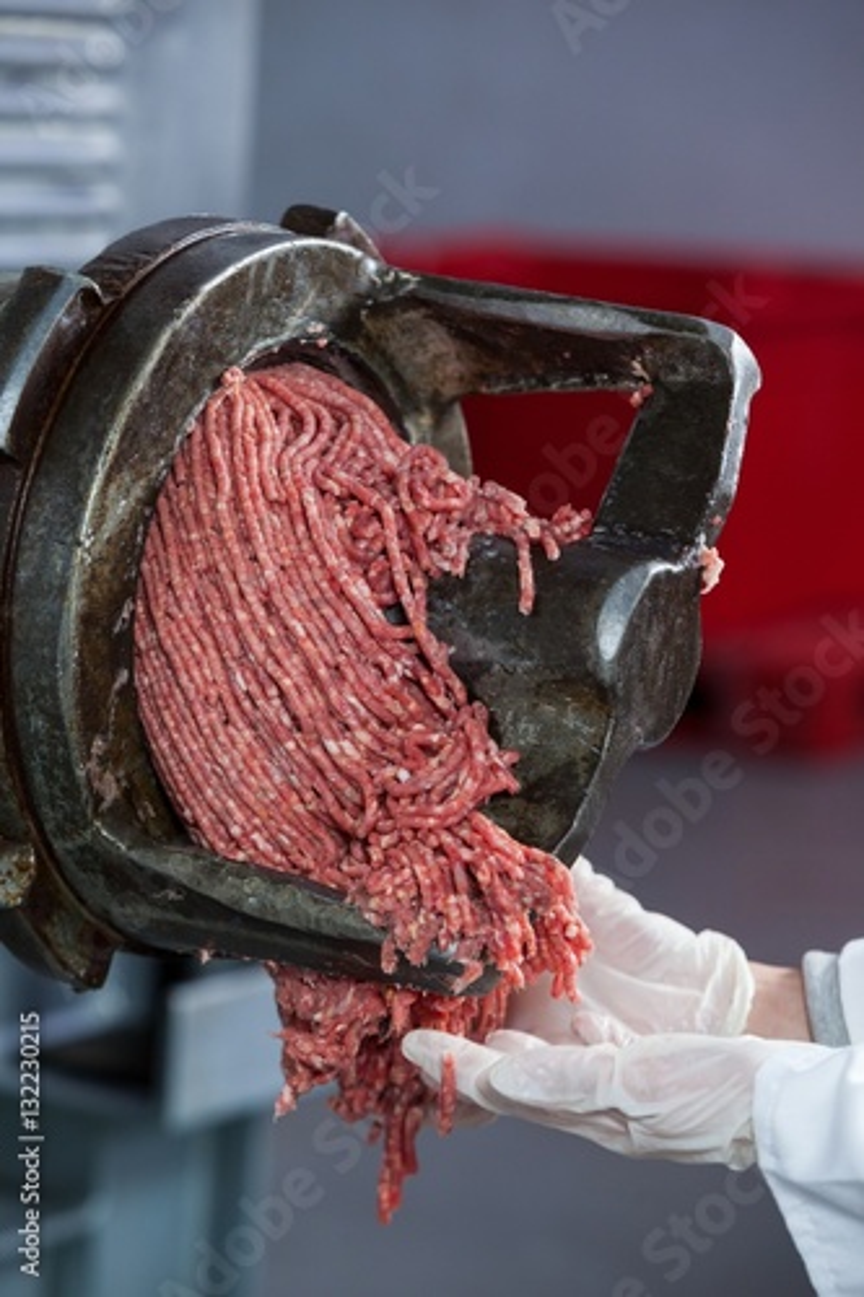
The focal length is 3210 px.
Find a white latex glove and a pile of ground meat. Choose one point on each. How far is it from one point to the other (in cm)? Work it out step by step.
White latex glove: pixel (616, 1088), depth ≈ 155.5 cm
Pile of ground meat: pixel (346, 722), depth ≈ 142.3 cm
Difference across the image ≈ 22.1 cm
Depth difference = 155.5 - 142.3 = 13.2 cm
Straight-line distance = √(difference across the image² + depth difference²) = √(22.1² + 13.2²) = 25.7 cm
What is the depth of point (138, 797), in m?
1.417
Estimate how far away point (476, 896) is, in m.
1.386
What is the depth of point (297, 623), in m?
1.413
